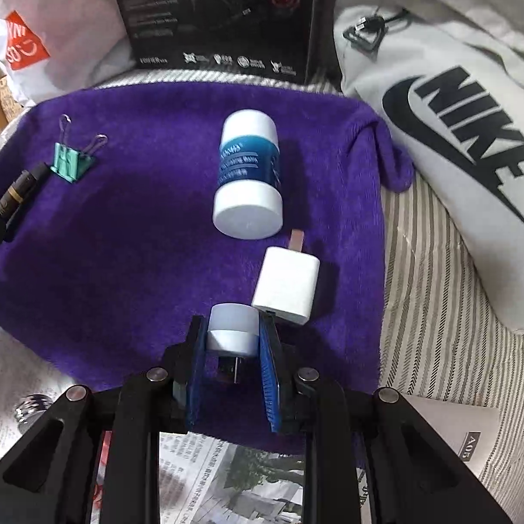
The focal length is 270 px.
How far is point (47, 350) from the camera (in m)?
0.127
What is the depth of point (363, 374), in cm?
8.8
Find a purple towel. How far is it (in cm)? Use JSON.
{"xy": [108, 269], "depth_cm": 15.0}
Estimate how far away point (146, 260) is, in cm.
15.1
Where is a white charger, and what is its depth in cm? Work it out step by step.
Pixel: (285, 289)
Edge pixels: (261, 267), (316, 282)
Size in pixels = sqrt((316 - 261)**2 + (282 - 267)**2) = 57 px
True size ~ 2.5 cm
Distance = focal length * true size / size in pixels = 270 * 2.5 / 57 = 11.8 cm
